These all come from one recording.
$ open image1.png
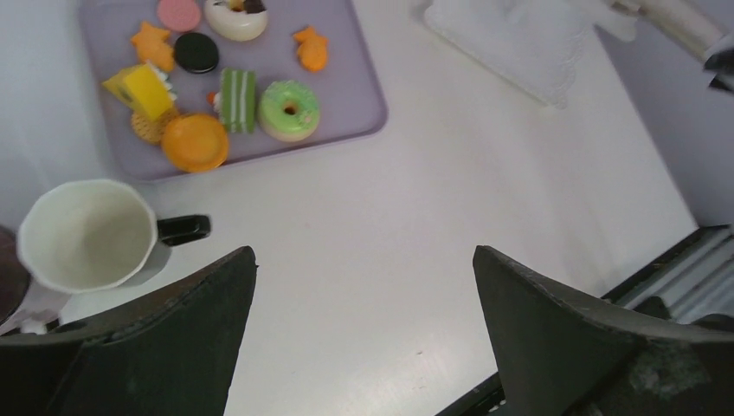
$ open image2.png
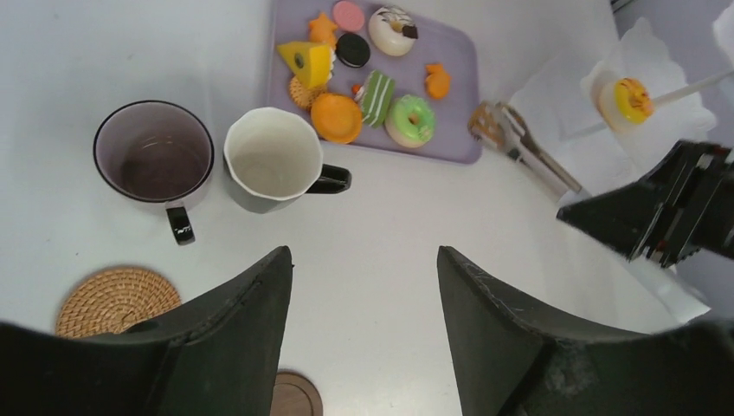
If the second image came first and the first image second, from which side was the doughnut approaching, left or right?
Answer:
right
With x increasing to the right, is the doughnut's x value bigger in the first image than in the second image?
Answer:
no
